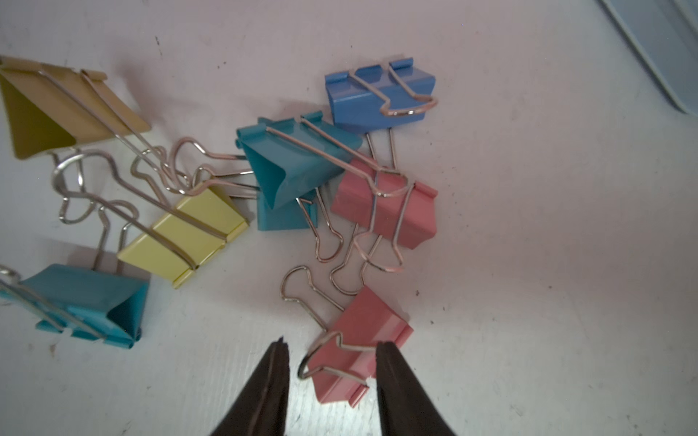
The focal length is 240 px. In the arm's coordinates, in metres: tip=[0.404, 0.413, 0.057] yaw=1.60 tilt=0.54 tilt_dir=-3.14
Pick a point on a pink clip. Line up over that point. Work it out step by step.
Pink clip: at (362, 320)
Going straight down, the gripper lands at: (338, 324)
Offset right in the image ≈ 0.012 m
Offset up in the image ≈ 0.003 m
Image right, in the arm's axes = (cos(yaw), sin(yaw)) = (cos(1.60), sin(1.60)) = (-0.029, 1.000)
Image up, in the arm's axes = (-sin(yaw), cos(yaw)) = (-1.000, -0.029)
Move = offset right × image right + offset up × image up = 0.012 × (-0.029, 1.000) + 0.003 × (-1.000, -0.029) = (-0.003, 0.012) m
New position = tip + move = (0.404, 0.413) + (-0.003, 0.012) = (0.401, 0.425) m
Distance to move = √((-0.003)² + 0.012²) = 0.012 m
Already lined up (within 0.02 m)? 0.012 < 0.02, so yes
